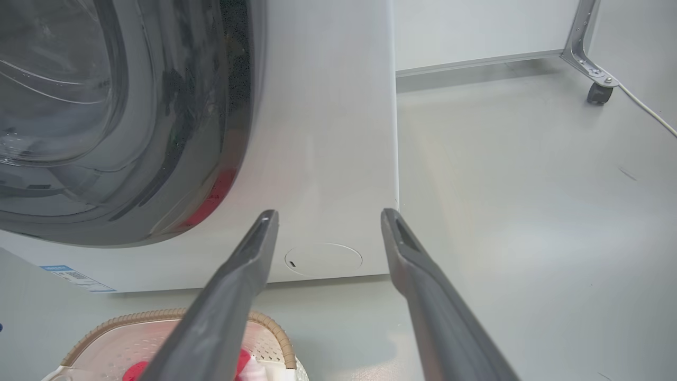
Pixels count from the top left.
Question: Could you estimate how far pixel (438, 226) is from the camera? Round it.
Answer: 20 in

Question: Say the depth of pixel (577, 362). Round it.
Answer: 12 in

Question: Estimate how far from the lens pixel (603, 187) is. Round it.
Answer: 19 in

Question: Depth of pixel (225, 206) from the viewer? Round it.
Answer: 12 in

